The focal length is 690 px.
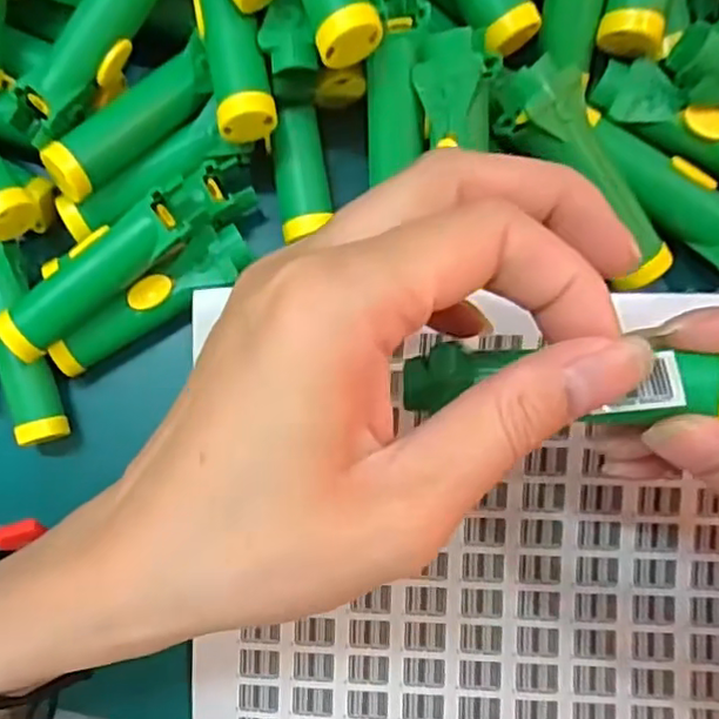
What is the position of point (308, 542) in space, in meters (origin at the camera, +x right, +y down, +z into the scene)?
(-0.011, 0.037, 0.132)

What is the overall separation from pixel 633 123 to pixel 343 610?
19.4 cm

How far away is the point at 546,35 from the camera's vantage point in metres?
0.259

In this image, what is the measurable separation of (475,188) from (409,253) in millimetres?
35

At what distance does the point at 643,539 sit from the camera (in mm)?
256

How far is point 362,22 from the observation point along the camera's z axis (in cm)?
22.2

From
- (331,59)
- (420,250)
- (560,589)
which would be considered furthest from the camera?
(560,589)

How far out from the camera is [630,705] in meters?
0.247

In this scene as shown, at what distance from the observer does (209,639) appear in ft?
0.785

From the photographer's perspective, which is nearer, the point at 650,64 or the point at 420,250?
the point at 420,250

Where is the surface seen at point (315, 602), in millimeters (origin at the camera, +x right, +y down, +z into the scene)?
(-9, 50, 135)

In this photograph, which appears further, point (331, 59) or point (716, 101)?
point (716, 101)

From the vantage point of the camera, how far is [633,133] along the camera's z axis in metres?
0.261

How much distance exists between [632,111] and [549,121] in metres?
0.039

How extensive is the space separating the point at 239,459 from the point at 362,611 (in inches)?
5.31

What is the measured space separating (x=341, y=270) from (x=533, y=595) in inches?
6.52

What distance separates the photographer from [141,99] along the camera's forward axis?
0.242 meters

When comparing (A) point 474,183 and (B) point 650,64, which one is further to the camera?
(B) point 650,64

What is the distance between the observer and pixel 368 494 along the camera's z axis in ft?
0.442

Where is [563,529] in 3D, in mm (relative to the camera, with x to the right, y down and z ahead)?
(71, 62, 254)

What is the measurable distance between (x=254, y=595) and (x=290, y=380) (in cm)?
4.4

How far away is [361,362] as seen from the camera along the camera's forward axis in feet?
0.450

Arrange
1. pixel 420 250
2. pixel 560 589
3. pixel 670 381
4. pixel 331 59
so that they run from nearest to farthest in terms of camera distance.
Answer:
1. pixel 420 250
2. pixel 670 381
3. pixel 331 59
4. pixel 560 589
